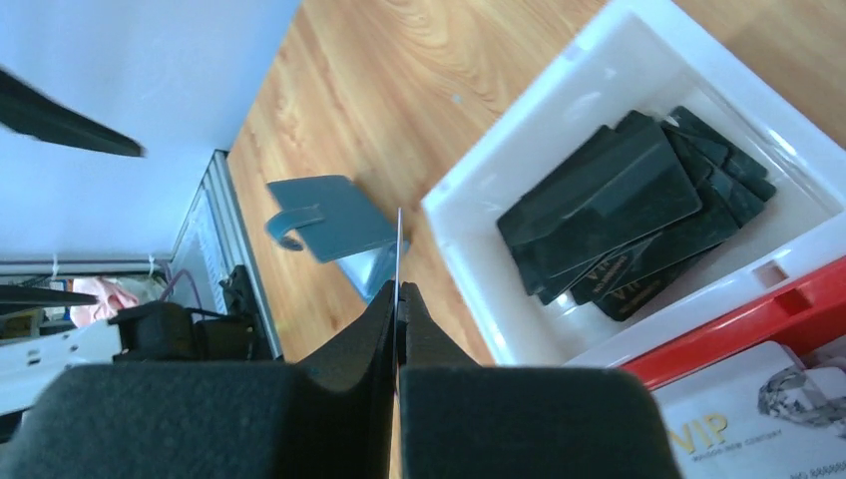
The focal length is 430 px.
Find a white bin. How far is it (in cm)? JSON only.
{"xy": [644, 64], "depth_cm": 19.5}
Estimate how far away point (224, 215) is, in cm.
64.3
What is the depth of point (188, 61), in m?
0.547
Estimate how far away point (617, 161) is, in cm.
22.2
